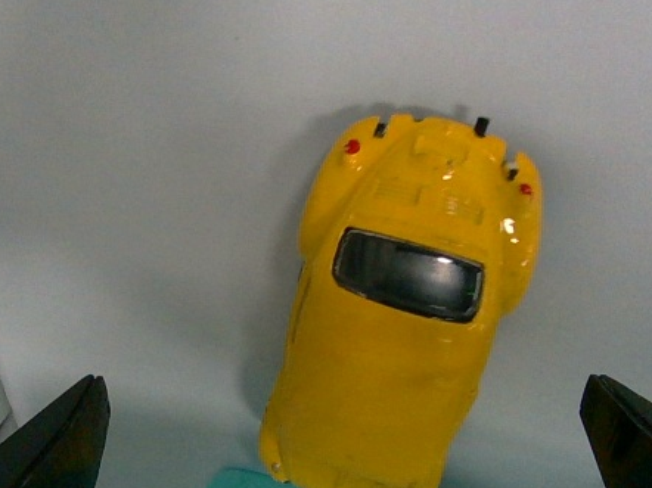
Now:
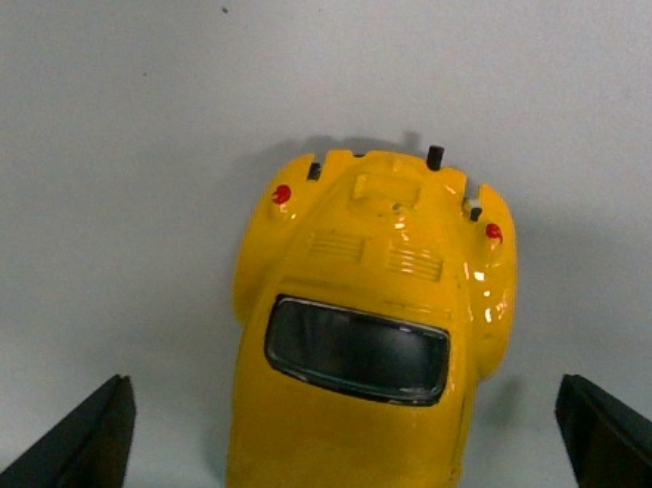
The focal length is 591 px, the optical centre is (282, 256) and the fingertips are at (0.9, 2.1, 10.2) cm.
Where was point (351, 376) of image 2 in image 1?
[403, 295]
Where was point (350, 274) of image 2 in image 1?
[408, 214]
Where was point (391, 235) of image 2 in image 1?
[443, 185]
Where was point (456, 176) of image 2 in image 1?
[498, 143]
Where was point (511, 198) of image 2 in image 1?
[540, 164]
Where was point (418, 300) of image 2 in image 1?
[461, 238]
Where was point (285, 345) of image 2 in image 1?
[350, 268]
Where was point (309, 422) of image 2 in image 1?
[364, 331]
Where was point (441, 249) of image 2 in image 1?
[482, 200]
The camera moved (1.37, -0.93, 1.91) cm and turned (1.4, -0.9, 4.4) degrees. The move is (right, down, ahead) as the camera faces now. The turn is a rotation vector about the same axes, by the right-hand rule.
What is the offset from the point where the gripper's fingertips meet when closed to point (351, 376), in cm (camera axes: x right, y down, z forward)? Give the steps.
Same point in image 1: (403, 295)
Lens distortion: small
Without the rotation = (403, 295) rotated by (-1.4, 0.9, -4.4) degrees = (416, 300)
Disparity in y = 300 - 376 = -76 px
Pixels from centre = 300 - 256 = 44 px
Depth = (focal length · move down - pixels from centre · move ahead) / disparity = (591 · (-0.93) - 44 · 1.91) / (-76) = (-549.63 - 84.04) / (-76) = -633.67 / (-76) = 8.3 cm
Right of the camera = (x - centre x) · depth / focal length = (351 - 282) · 8.3 / 591 = 1.0 cm
Down from the camera = (y - centre y) · depth / focal length = (376 - 256) · 8.3 / 591 = 1.7 cm
From the fingertips = (right, down, depth) - fingertips = (1.0, 1.7, 8.3) - (0.9, 2.1, 10.2) = (0.1, -0.4, -1.9) cm
Would closing now pinch that exact spot? maybe
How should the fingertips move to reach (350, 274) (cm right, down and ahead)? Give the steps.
Same point in image 1: (408, 214)
Lens distortion: small
Without the rotation = (408, 214) rotated by (-1.4, 0.9, -4.4) degrees = (414, 218)
Disparity in x = 414 - 350 = 64 px
Pixels from centre = 414 - 282 = 132 px
Depth = (focal length · move right - pixels from centre · move ahead) / disparity = (591 · 1.37 - 132 · 1.91) / 64 = (809.67 - 252.12) / 64 = 557.55 / 64 = 8.7 cm
Right of the camera = (x - centre x) · depth / focal length = (350 - 282) · 8.7 / 591 = 1.0 cm
Down from the camera = (y - centre y) · depth / focal length = (274 - 256) · 8.7 / 591 = 0.3 cm
From the fingertips = (right, down, depth) - fingertips = (1.0, 0.3, 8.7) - (0.9, 2.1, 10.2) = (0.1, -1.8, -1.5) cm
Would closing now pinch that exact spot? no
